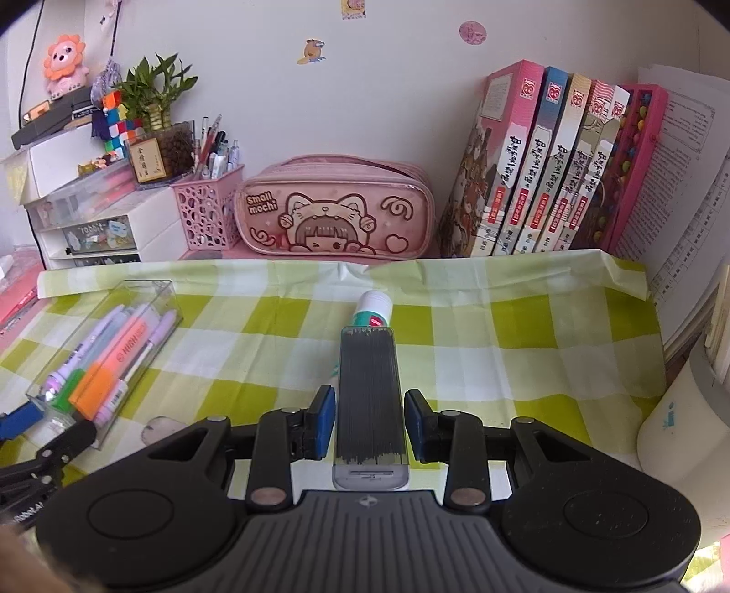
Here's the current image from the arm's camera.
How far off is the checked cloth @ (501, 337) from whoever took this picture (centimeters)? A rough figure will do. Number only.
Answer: 28
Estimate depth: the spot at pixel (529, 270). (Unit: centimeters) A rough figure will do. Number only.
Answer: 27
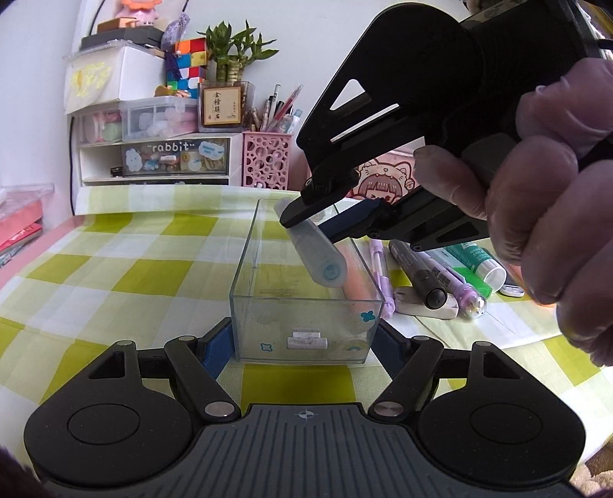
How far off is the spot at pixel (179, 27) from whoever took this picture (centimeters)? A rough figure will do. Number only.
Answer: 30
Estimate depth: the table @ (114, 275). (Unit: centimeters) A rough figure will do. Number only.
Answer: 20
